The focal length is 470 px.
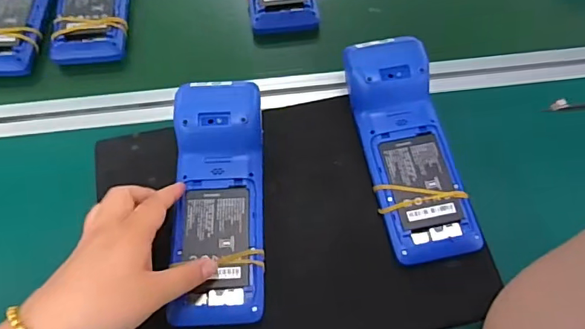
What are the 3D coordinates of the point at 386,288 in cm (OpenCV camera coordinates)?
(8.4, 11.1, 41.5)

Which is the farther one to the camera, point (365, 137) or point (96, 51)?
point (96, 51)

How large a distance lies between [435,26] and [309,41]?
0.879 ft

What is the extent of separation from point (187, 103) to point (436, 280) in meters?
0.277

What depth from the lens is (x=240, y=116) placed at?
0.435 metres

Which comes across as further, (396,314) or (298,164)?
(298,164)

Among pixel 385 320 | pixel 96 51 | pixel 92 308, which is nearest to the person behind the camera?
pixel 92 308

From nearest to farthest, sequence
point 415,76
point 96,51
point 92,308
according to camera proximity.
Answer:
point 92,308
point 415,76
point 96,51

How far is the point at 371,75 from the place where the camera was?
453mm

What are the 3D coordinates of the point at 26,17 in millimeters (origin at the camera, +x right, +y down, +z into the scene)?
(-309, -171, 554)

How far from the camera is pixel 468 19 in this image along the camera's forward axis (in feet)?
2.283

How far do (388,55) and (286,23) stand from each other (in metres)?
0.153

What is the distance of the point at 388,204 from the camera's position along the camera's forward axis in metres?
0.432

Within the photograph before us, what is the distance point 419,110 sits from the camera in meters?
0.463

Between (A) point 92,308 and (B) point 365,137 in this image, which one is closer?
(A) point 92,308

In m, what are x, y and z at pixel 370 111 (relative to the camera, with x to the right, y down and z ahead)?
(0.078, -0.053, 0.467)

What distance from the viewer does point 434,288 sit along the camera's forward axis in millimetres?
412

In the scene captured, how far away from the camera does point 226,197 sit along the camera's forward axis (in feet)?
1.409

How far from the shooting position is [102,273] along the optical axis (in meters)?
0.332

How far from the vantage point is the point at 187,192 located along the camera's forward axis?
43.2 cm

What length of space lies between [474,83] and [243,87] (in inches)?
9.91

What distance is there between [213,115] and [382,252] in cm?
19.9

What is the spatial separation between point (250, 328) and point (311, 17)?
1.164 ft
